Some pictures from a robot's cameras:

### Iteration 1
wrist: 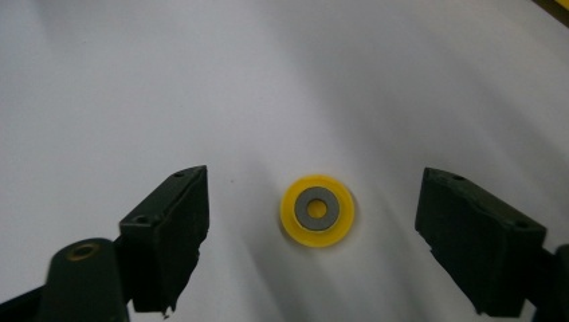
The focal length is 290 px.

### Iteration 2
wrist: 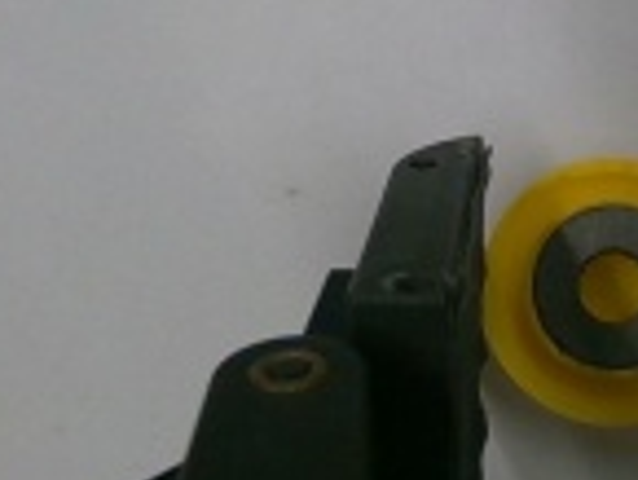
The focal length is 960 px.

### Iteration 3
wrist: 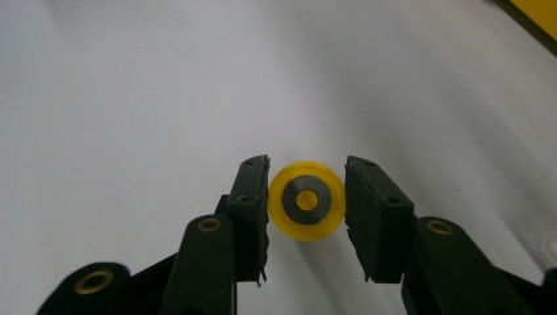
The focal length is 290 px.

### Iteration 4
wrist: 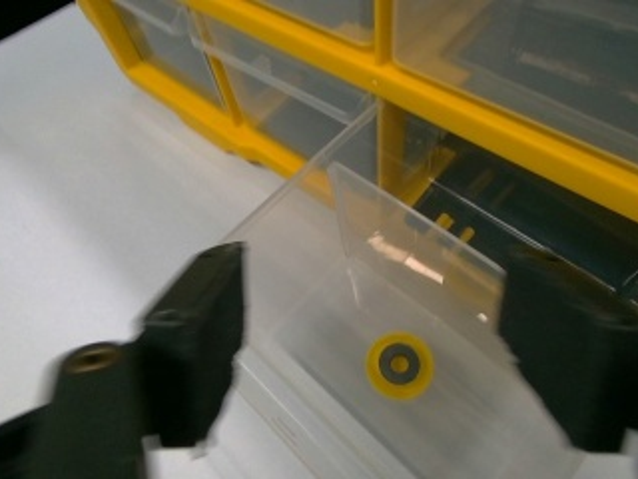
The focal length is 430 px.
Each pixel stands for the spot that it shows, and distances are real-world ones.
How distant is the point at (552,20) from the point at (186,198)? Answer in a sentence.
The estimated distance from the point at (552,20) to the point at (186,198) is 240 mm.
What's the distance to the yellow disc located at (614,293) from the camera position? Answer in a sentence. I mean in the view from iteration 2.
The yellow disc located at (614,293) is at a depth of 89 mm.
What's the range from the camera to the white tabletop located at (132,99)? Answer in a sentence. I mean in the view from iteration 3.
By my estimate, the white tabletop located at (132,99) is 163 mm from the camera.
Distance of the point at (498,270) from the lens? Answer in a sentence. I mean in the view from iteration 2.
By my estimate, the point at (498,270) is 91 mm from the camera.
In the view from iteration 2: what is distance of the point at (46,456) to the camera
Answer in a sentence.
The distance from the camera to the point at (46,456) comes out to 123 mm.
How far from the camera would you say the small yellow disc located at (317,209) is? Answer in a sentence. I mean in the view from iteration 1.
From where the picture was taken, the small yellow disc located at (317,209) is about 121 mm away.
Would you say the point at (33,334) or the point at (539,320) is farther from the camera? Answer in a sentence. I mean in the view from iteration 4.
Comparing the point at (33,334) with the point at (539,320), the object at greater depth is the point at (33,334).
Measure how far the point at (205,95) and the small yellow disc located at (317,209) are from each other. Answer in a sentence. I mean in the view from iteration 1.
Taking depth into account, the point at (205,95) and the small yellow disc located at (317,209) are 83 mm apart.
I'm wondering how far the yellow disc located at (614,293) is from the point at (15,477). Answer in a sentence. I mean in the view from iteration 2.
Between the point at (15,477) and the yellow disc located at (614,293), the distance is 74 mm.
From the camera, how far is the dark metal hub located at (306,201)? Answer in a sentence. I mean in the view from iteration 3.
The estimated depth of the dark metal hub located at (306,201) from the camera is 90 mm.
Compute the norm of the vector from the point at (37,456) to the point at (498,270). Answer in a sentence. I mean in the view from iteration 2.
From the point at (37,456) to the point at (498,270) it is 63 mm.
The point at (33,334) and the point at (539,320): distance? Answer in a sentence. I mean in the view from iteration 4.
The straight-line distance between the point at (33,334) and the point at (539,320) is 274 mm.
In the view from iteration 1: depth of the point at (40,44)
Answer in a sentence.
In camera coordinates, the point at (40,44) has a depth of 183 mm.
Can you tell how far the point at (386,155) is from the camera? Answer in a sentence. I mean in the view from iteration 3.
The distance from the camera to the point at (386,155) is 140 mm.
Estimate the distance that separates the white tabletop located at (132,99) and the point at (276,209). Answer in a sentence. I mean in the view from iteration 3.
The Euclidean distance from the white tabletop located at (132,99) to the point at (276,209) measures 121 mm.
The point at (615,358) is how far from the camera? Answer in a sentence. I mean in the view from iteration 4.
The camera sees the point at (615,358) at a depth of 68 mm.
